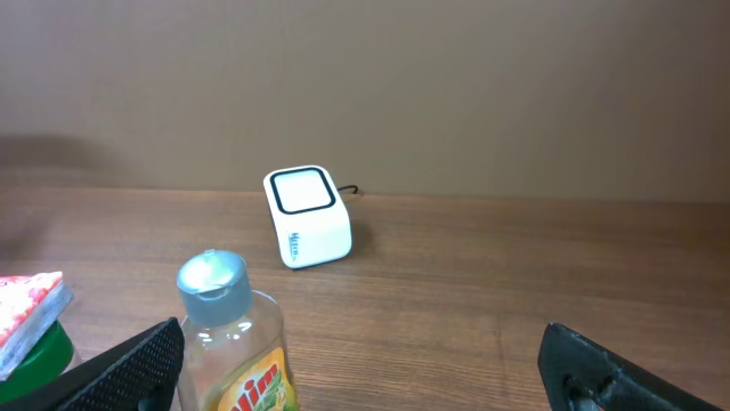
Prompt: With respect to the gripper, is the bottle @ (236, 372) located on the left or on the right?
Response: left

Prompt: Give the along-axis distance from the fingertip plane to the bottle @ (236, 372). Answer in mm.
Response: approximately 58 mm

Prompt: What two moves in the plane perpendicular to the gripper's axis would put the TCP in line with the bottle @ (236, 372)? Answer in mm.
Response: left by 61 mm / down by 78 mm

